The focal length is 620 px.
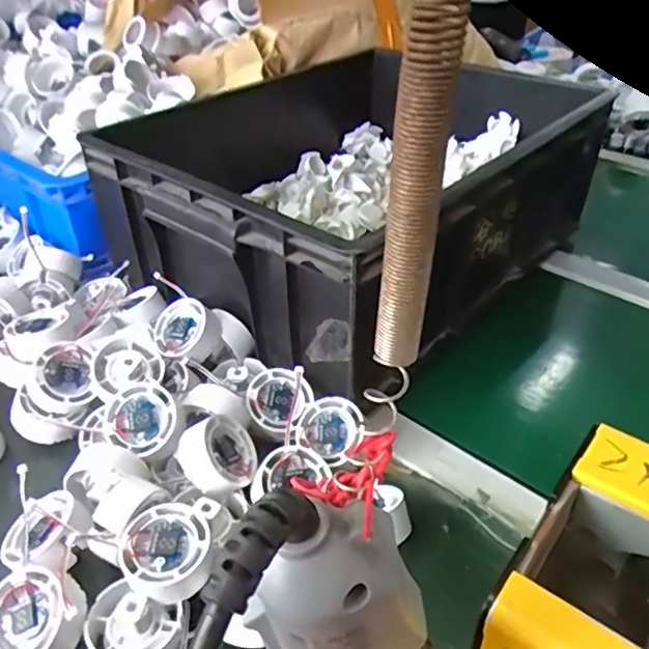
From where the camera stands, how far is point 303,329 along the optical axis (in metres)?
0.491

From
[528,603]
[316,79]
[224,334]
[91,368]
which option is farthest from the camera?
[316,79]

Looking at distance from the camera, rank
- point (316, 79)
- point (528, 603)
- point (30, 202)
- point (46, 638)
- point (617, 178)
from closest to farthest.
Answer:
point (528, 603), point (46, 638), point (30, 202), point (316, 79), point (617, 178)

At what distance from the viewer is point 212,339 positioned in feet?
1.704

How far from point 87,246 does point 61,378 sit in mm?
223

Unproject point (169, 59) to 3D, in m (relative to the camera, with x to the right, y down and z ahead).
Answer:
(-0.210, -0.358, 0.833)

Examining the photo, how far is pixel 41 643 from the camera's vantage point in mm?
340

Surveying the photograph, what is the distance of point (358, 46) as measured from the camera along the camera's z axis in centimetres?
84.3

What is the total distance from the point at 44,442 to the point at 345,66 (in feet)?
1.970

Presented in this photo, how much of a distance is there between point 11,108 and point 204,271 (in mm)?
382

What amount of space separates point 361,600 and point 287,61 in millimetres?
753

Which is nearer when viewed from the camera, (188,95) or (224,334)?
(224,334)

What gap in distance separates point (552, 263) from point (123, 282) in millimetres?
476

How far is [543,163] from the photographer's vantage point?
58.8 cm

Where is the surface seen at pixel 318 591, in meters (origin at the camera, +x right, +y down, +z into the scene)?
(-0.001, 0.060, 0.137)

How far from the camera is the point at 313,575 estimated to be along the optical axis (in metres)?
0.137

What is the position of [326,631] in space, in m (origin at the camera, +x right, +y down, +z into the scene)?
(0.000, 0.071, 0.143)

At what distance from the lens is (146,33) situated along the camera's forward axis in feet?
2.689

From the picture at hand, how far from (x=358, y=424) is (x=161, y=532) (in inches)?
6.32

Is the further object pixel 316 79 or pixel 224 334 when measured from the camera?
pixel 316 79

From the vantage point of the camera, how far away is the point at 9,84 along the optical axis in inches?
29.31

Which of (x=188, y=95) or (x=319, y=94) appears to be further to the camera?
(x=319, y=94)

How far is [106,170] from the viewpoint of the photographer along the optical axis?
577 mm
